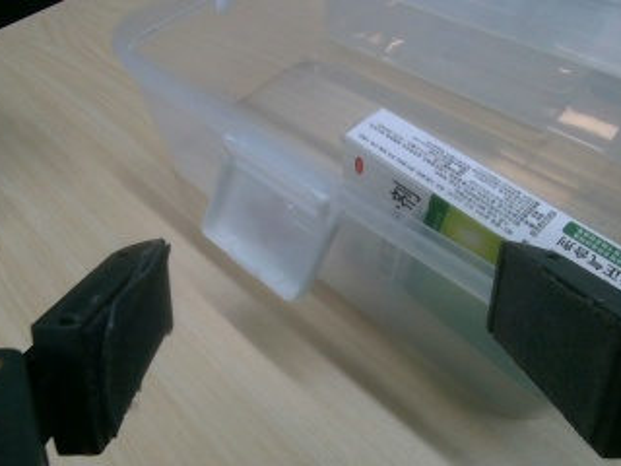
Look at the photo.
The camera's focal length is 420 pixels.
(1) Depth reading at the surface at (544,235)? Give it in centimetres.
Solution: 15.9
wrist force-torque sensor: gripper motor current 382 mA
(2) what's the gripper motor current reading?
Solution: The gripper motor current is 382 mA.
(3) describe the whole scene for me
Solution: A clear plastic container sits on a light wood-grain surface, with a mostly white printed carton with Chinese text inside it. Two black gripper fingers come in from the left and right edges, on either side of the container's near wall. The container has a clip-style latch on the side facing the camera.
(4) How far back from the lens is the surface at (350,239)? Give it in centimetres.
Solution: 20.7
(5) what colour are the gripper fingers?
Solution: Black
(6) depth of the surface at (594,408)
Give it in centimetres.
Solution: 7.2
(7) How much more distant than the surface at (68,331) is the small carton located at (501,220)? Give it in centimetres.
Solution: 10.3
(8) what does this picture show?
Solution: A wrist-camera view of a gripper near a clear plastic container holding a printed carton, on a wood-look surface.
